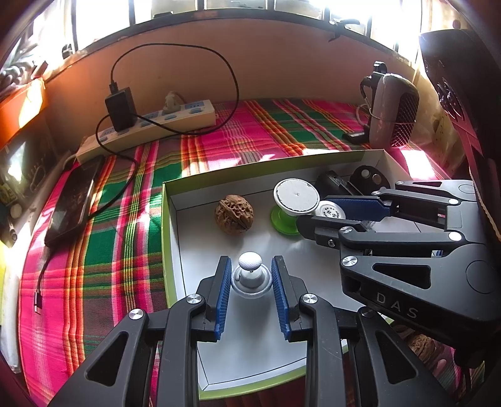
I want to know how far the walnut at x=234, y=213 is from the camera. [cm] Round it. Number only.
13
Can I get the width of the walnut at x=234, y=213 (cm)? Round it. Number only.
3
